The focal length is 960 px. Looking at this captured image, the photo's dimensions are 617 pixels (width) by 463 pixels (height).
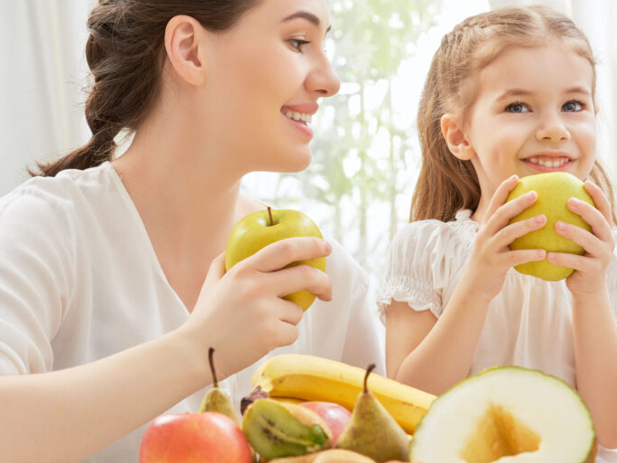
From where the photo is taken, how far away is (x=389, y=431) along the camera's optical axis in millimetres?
812

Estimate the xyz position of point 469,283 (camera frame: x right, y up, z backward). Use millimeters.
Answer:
(259, -84, -1541)

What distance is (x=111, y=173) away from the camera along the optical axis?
5.18 feet

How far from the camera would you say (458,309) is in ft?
5.19

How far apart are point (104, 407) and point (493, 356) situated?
0.92m

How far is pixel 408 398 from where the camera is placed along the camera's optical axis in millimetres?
1118

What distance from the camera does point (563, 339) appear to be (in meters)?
1.79

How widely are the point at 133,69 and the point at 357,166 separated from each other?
125cm

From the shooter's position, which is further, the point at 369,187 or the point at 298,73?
the point at 369,187

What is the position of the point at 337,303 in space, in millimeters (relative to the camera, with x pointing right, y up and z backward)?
(51, -127, -1699)

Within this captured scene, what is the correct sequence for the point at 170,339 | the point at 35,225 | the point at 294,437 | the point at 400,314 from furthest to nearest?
the point at 400,314, the point at 35,225, the point at 170,339, the point at 294,437

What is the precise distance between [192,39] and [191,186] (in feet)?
0.78

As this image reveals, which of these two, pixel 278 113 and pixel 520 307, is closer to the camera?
pixel 278 113

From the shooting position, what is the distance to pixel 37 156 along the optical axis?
2.60 meters

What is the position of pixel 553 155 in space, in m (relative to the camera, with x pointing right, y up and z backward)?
(0.44, 0.14, -1.70)

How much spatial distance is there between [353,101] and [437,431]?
81.7 inches

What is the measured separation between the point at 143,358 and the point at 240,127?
0.54m

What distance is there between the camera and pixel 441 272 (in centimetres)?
185

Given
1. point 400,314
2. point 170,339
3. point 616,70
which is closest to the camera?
point 170,339

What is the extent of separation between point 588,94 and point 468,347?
0.53m

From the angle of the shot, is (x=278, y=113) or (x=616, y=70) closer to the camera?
(x=278, y=113)

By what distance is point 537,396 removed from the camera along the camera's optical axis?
79 centimetres

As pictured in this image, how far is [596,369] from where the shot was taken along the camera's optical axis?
1591 mm
